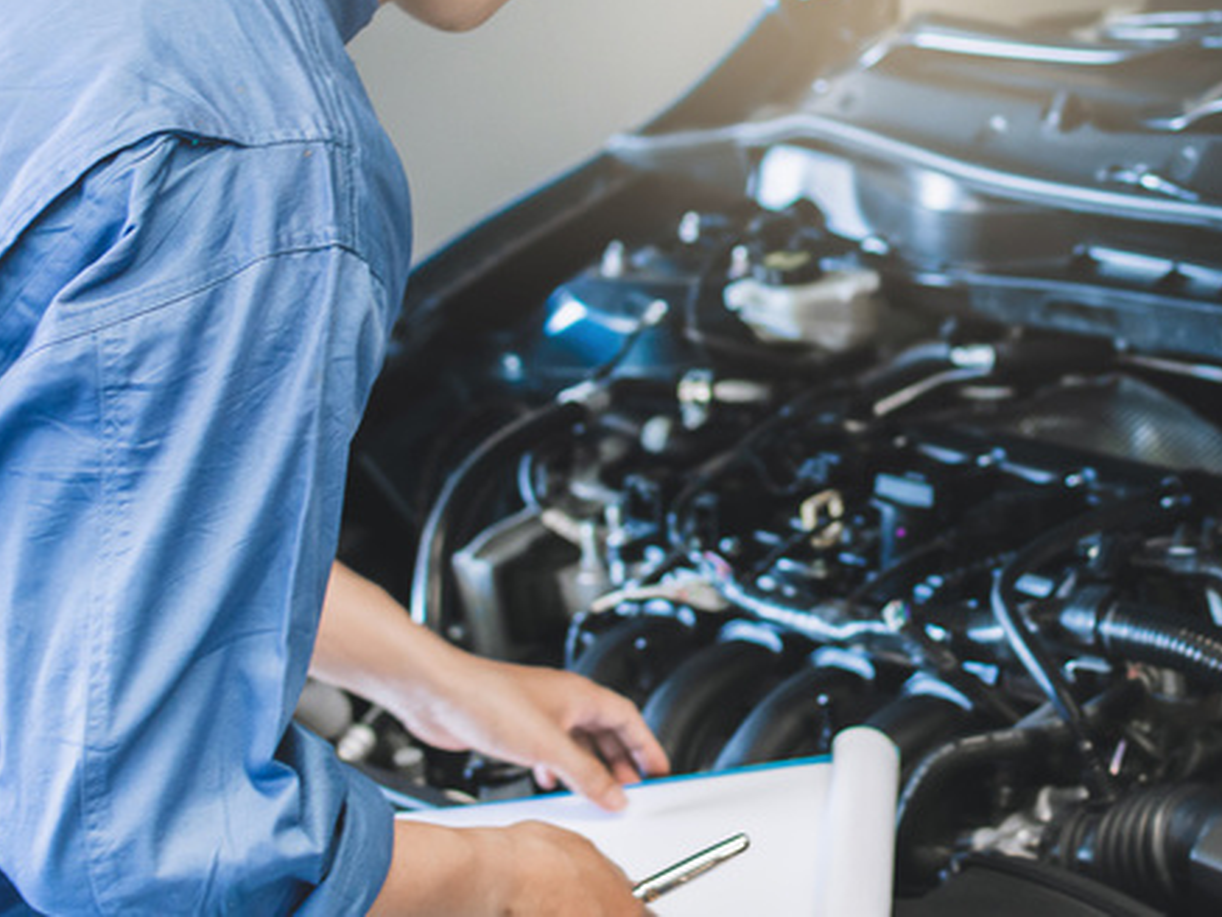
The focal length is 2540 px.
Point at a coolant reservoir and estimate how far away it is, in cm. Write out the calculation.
Location: (806, 300)
Endpoints: (725, 292), (876, 308)
Span in pixels = sqrt((876 - 725)^2 + (308 - 292)^2) = 152 px
True span ≈ 14.5 cm
Depth = focal length * true span / span in pixels = 2540 * 14.5 / 152 = 242.3 cm
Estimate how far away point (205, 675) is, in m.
1.284
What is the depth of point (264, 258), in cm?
127.8
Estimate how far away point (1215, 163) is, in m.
2.245
